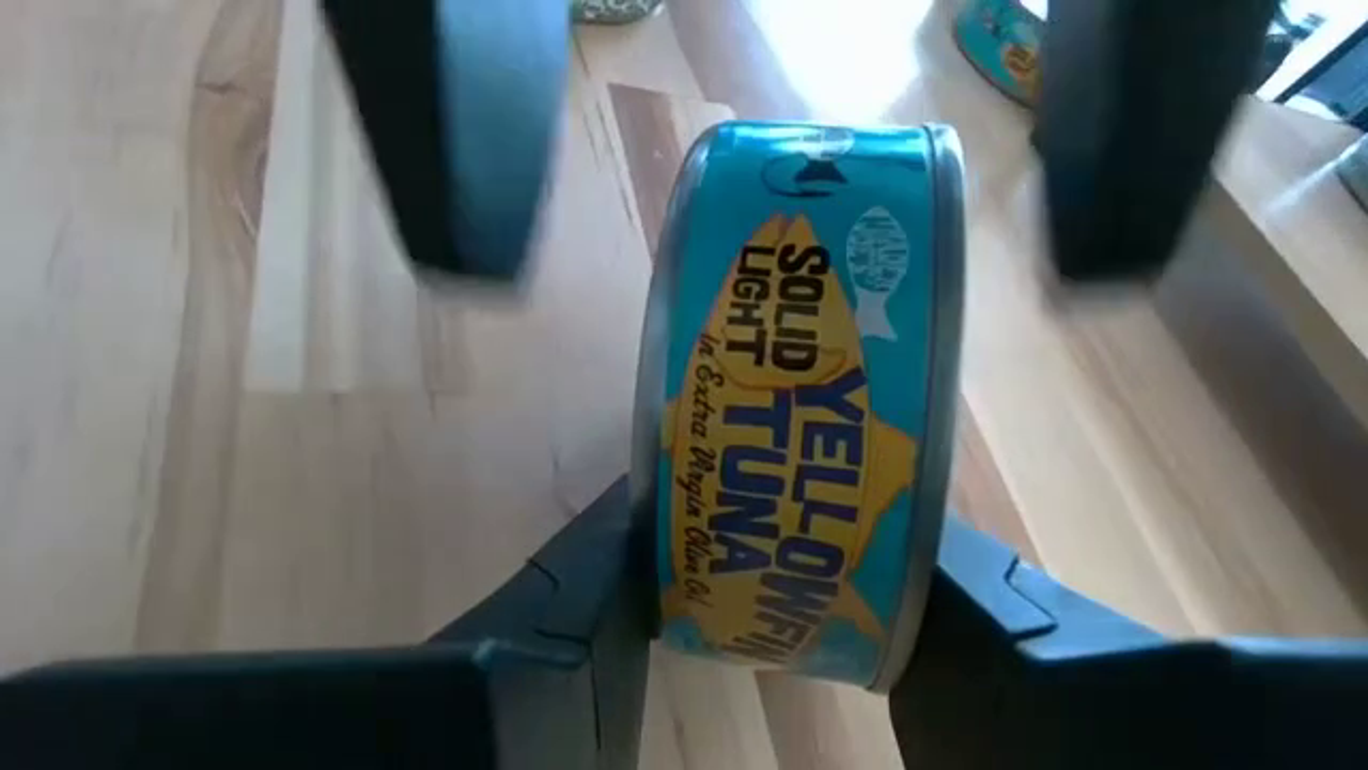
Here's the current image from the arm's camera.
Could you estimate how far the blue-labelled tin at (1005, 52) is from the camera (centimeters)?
Estimated at 31.8 cm.
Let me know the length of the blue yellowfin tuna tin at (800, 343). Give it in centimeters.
I make the blue yellowfin tuna tin at (800, 343) about 6.3 cm.
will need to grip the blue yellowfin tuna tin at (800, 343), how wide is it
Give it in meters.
About 0.033 m across.
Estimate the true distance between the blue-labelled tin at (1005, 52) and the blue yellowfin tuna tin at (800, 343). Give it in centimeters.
My estimate is 31.8 cm.
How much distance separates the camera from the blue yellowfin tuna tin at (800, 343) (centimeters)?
It's about 7.0 cm away.
